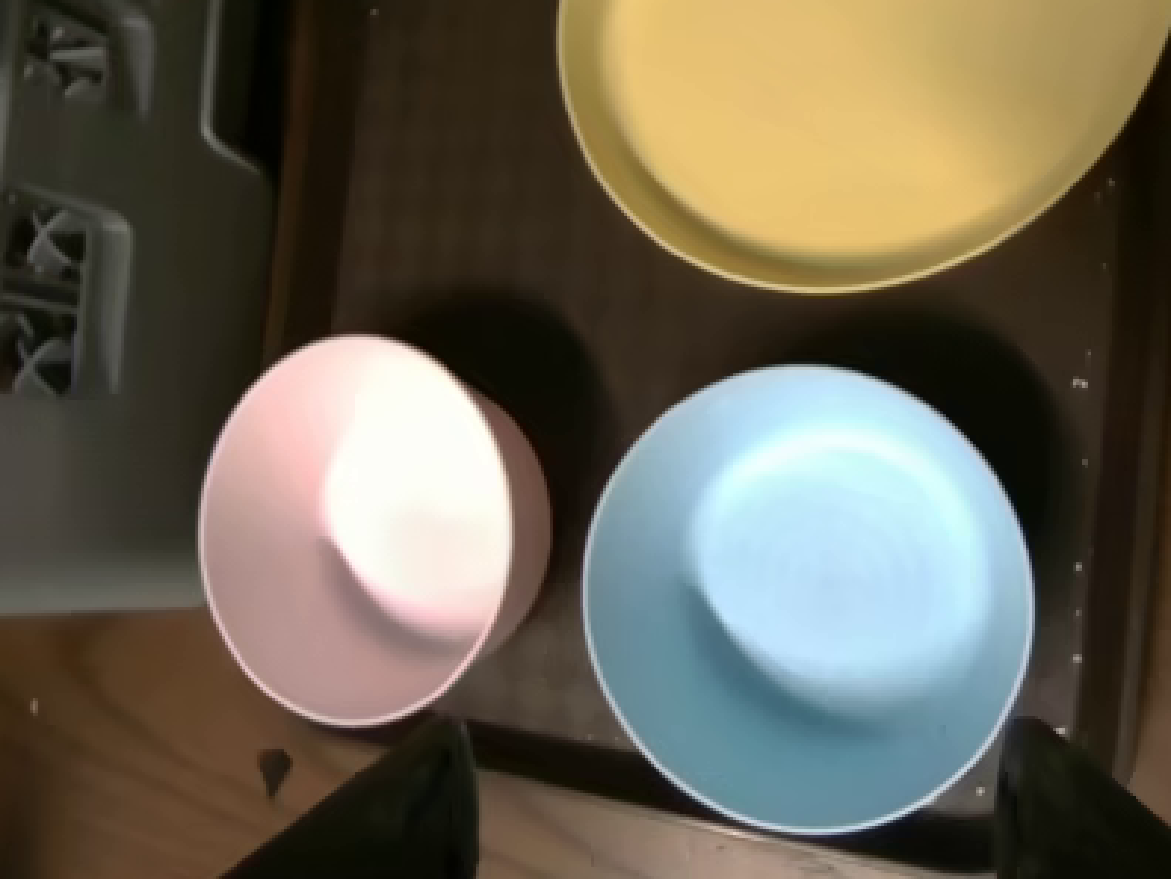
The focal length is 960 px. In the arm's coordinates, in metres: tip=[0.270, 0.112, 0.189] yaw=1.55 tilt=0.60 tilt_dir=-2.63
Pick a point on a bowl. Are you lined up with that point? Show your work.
Bowl: at (808, 596)
Where the gripper would land, going straight down: (946, 626)
Offset right in the image ≈ -0.041 m
Offset up in the image ≈ 0.007 m
Image right, in the arm's axes = (cos(yaw), sin(yaw)) = (cos(1.55), sin(1.55)) = (0.021, 1.000)
Image up, in the arm's axes = (-sin(yaw), cos(yaw)) = (-1.000, 0.021)
Move = offset right × image right + offset up × image up = -0.041 × (0.021, 1.000) + 0.007 × (-1.000, 0.021) = (-0.008, -0.041) m
Goal = tip + move = (0.270, 0.112) + (-0.008, -0.041) = (0.262, 0.071) m
Length of the move = √((-0.008)² + (-0.041)²) = 0.042 m
Lined up (within 0.02 m)? 0.042 ≥ 0.02, so no
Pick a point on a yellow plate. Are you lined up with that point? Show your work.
Yellow plate: at (856, 84)
Where the gripper would land, going straight down: (946, 626)
Offset right in the image ≈ -0.025 m
Offset up in the image ≈ 0.165 m
Image right, in the arm's axes = (cos(yaw), sin(yaw)) = (cos(1.55), sin(1.55)) = (0.021, 1.000)
Image up, in the arm's axes = (-sin(yaw), cos(yaw)) = (-1.000, 0.021)
Move = offset right × image right + offset up × image up = -0.025 × (0.021, 1.000) + 0.165 × (-1.000, 0.021) = (-0.166, -0.022) m
Goal = tip + move = (0.270, 0.112) + (-0.166, -0.022) = (0.104, 0.090) m
Length of the move = √((-0.166)² + (-0.022)²) = 0.167 m
Lined up (within 0.02 m)? 0.167 ≥ 0.02, so no
